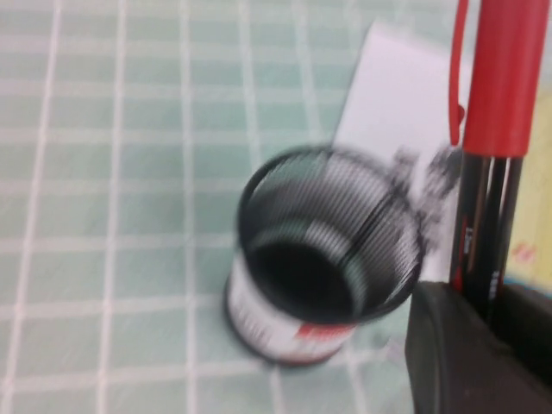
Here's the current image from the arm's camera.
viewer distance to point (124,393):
27.4 cm
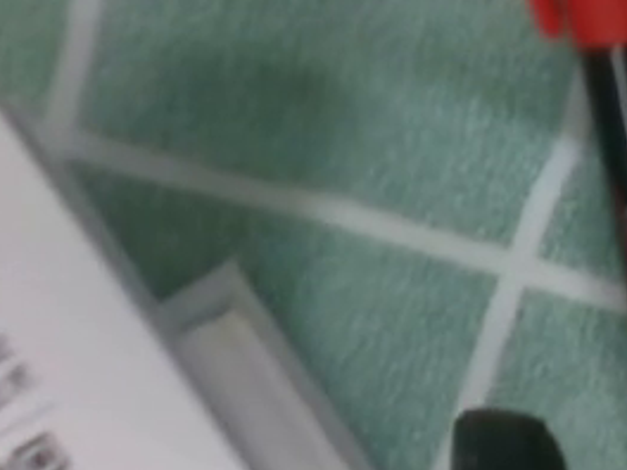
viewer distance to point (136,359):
11.8 cm
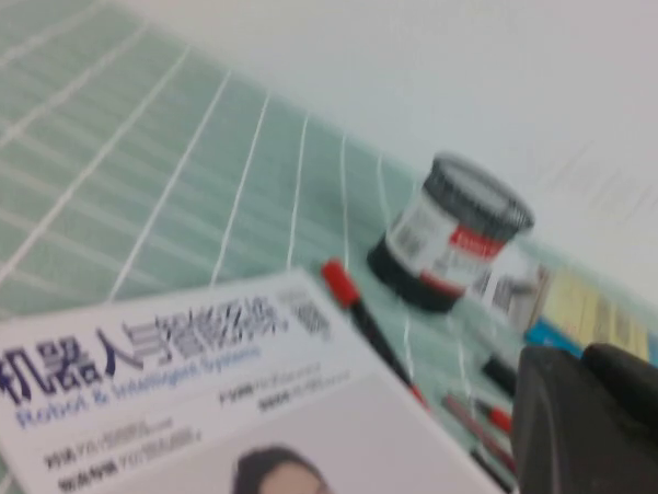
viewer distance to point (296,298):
38.7 cm
